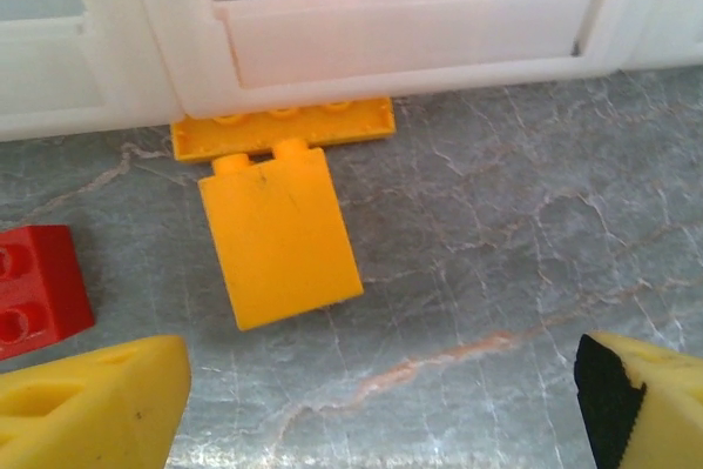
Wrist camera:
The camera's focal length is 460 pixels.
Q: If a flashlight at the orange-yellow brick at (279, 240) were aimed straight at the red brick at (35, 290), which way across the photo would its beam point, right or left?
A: left
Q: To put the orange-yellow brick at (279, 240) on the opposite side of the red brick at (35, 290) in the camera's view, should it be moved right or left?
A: left
